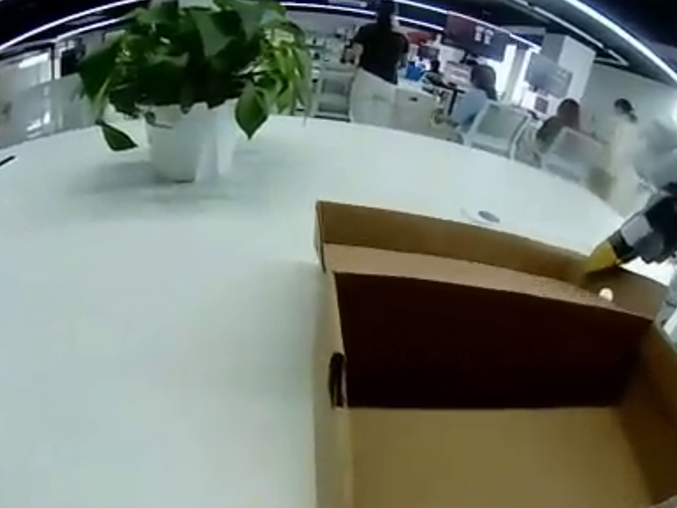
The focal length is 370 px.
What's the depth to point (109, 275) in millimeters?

327

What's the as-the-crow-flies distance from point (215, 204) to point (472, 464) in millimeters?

424

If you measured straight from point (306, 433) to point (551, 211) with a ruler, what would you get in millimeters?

735

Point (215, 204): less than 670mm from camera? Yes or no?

yes

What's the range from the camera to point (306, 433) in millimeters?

213

